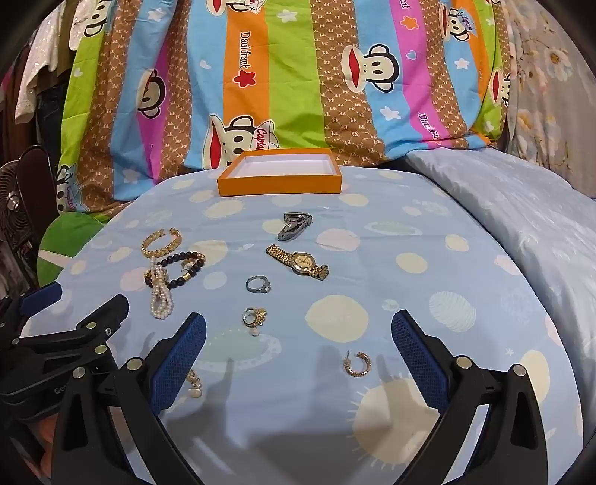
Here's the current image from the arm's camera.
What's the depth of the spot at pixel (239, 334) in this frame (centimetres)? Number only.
16.4
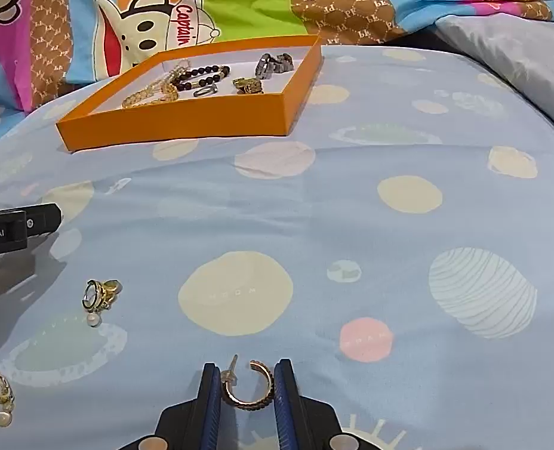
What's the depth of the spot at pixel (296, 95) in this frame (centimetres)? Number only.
27.2
